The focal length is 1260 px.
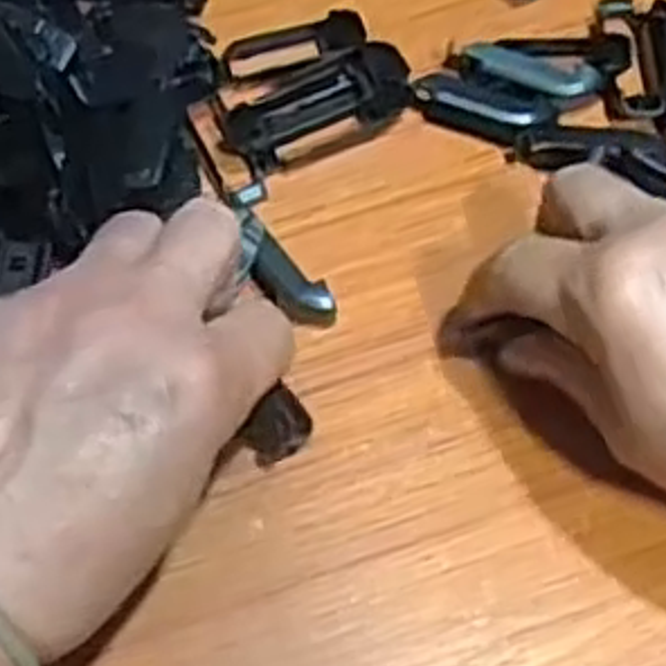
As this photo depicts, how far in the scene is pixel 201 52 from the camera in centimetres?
45.5

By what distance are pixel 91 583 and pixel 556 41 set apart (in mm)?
268

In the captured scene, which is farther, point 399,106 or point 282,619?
point 399,106

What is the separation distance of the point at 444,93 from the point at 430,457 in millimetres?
136

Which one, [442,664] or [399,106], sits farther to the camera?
[399,106]

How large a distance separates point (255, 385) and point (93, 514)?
5.5cm

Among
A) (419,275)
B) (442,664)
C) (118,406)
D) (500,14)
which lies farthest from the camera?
(500,14)

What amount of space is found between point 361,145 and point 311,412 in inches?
4.07

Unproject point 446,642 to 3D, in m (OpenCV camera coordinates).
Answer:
(0.033, 0.091, 0.377)

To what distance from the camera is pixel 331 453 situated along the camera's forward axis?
40.1 centimetres

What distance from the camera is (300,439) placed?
0.398 meters

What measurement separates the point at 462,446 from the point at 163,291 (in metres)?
0.124

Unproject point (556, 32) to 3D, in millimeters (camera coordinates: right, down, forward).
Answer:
(84, -113, 478)

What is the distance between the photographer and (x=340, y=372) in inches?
16.22

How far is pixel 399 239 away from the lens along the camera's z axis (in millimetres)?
435

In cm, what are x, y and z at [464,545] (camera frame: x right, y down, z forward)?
(4.0, 6.5, 39.0)

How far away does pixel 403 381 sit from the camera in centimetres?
41.2

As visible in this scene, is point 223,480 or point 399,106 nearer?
point 223,480

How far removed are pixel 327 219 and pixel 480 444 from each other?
9.5 cm

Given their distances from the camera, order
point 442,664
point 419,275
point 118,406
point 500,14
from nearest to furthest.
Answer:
point 118,406 < point 442,664 < point 419,275 < point 500,14

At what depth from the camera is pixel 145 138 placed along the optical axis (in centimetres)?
41.4

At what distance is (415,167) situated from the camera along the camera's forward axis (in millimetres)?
448

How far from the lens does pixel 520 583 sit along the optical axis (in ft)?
1.264
